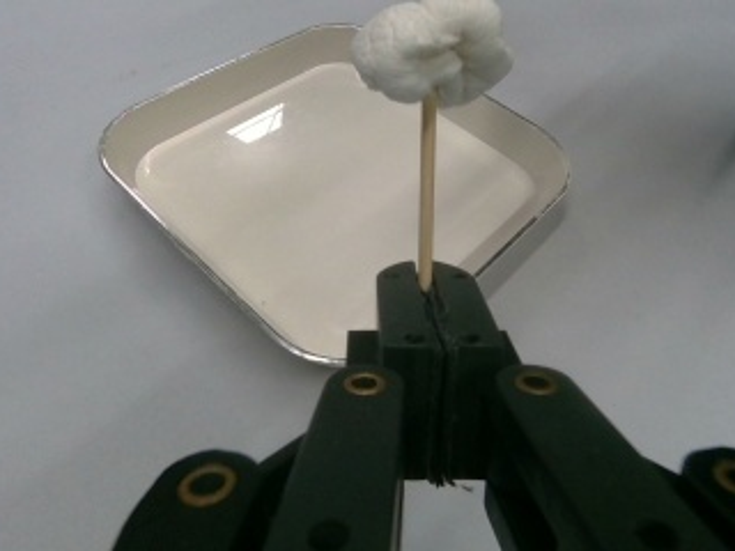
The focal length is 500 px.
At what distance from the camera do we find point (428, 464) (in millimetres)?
79

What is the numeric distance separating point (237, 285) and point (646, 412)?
0.148m

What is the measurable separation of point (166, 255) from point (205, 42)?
14.4 cm

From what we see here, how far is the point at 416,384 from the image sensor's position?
0.079 meters

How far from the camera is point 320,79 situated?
0.831ft

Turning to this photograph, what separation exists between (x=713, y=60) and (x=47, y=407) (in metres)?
0.388

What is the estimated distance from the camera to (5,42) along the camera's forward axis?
0.252m

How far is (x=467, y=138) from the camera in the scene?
23.7cm

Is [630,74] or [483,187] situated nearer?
[483,187]

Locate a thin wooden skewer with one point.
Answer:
(428, 191)

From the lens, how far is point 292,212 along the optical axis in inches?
7.93

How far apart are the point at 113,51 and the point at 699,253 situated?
11.65 inches

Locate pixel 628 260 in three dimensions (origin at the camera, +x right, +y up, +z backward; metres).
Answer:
(0.108, 0.006, -0.206)

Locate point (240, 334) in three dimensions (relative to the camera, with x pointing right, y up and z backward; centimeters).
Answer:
(-4.3, -2.0, -17.0)

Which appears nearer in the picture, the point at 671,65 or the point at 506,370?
the point at 506,370

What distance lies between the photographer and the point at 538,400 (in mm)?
66

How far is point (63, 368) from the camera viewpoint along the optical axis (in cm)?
15.8
